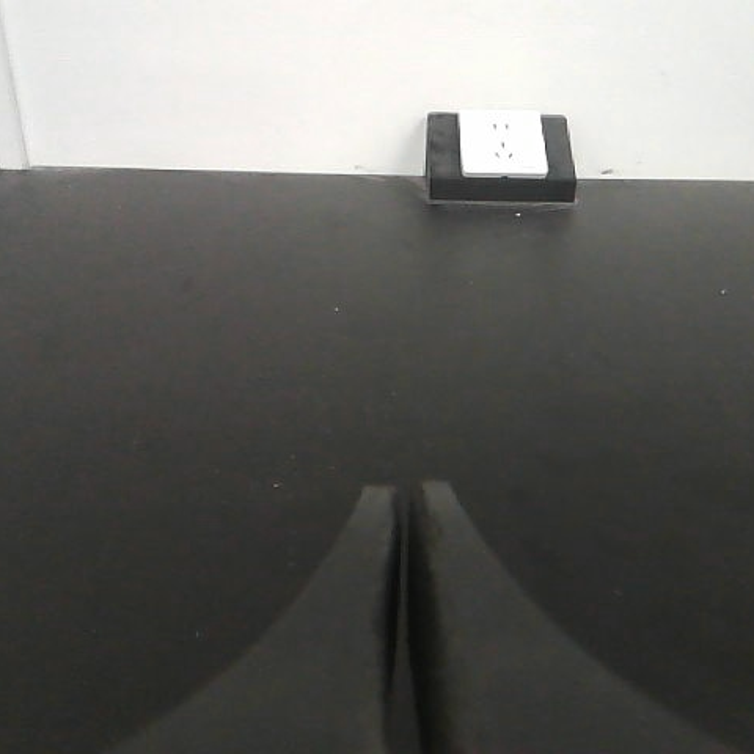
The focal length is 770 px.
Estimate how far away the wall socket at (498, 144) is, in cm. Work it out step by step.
Physical size ≈ 8.4 cm
Opposite edges: (461, 144), (544, 144)
Size in pixels = 544 - 461 = 83 px
Distance = focal length · physical size / size in pixels = 770 · 8.4 / 83 = 77.9 cm
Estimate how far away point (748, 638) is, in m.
0.296
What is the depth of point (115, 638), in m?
0.284
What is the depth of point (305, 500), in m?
0.356
